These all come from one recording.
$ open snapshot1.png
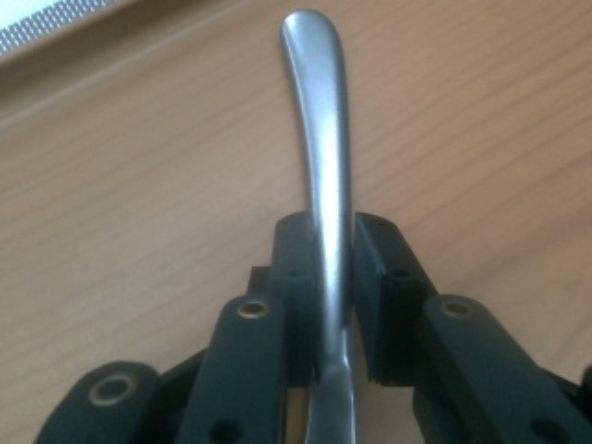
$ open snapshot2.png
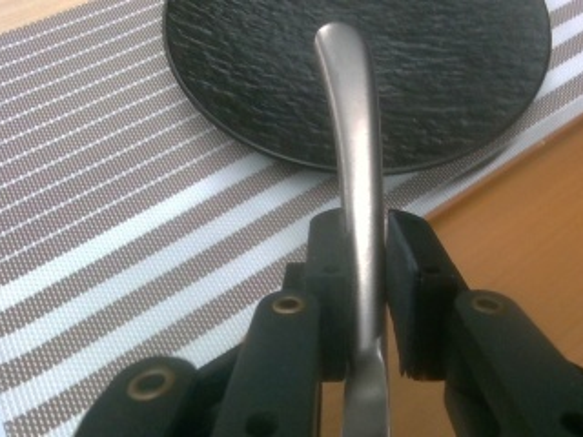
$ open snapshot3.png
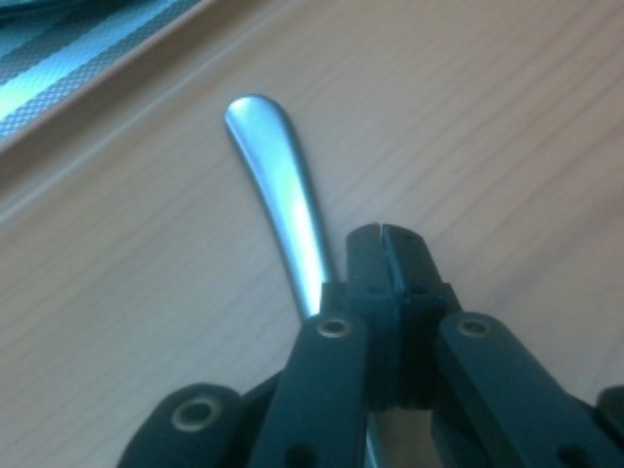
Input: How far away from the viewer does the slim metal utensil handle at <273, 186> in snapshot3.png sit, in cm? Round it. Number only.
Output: 12
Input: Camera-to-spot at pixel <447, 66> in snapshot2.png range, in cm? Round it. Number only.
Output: 21
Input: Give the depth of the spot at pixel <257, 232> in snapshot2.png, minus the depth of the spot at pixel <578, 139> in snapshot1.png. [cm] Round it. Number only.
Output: 5
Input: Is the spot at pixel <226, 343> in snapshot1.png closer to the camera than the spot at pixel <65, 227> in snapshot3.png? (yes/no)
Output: yes
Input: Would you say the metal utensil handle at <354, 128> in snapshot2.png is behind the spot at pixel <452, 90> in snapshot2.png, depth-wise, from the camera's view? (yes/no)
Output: no
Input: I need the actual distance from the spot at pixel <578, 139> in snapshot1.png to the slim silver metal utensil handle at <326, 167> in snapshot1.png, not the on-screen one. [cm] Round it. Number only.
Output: 10
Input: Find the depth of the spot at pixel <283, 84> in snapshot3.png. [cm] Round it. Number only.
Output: 14
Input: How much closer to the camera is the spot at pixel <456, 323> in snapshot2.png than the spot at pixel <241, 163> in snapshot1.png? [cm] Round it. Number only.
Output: 5
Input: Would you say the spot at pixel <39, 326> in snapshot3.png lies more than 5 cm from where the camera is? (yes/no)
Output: yes
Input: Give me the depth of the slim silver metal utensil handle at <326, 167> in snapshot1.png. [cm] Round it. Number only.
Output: 10
